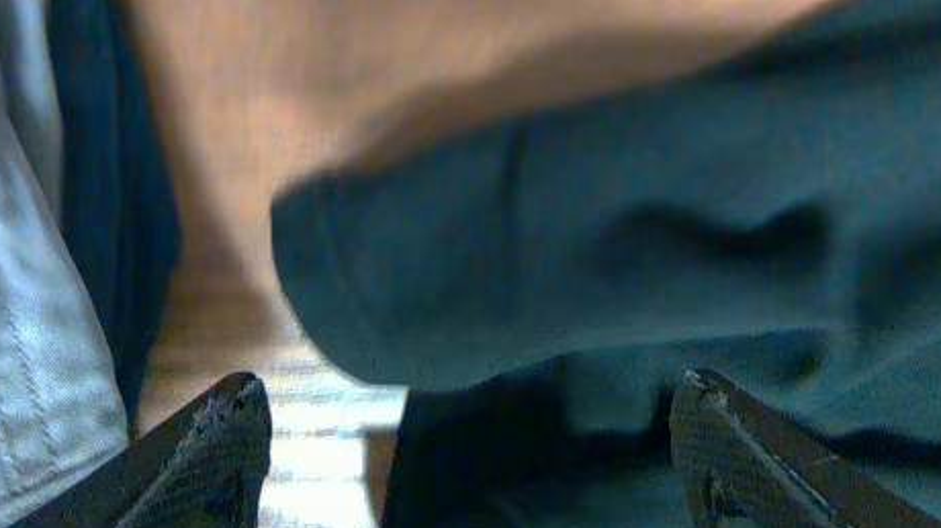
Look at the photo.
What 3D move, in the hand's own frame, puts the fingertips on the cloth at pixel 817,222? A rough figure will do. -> 104 mm to the right; 29 mm down; 101 mm forward.
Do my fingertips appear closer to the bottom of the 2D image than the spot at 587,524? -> No.
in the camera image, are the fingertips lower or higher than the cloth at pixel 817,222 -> Lower.
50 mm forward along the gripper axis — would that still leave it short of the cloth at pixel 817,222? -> Yes.
